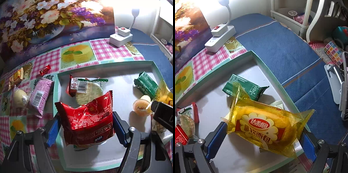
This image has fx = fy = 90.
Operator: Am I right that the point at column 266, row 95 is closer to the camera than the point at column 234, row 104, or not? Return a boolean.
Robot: False
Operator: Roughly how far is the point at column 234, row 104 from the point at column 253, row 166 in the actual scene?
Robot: Around 5.6 inches.
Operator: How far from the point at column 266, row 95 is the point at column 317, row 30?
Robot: About 10.9 inches apart.
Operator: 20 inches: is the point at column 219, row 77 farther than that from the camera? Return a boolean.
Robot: False
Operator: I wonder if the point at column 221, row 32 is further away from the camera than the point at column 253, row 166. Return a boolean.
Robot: True
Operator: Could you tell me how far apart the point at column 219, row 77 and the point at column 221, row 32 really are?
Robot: It comes to 6.2 inches.
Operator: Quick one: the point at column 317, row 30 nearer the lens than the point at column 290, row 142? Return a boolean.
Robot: False
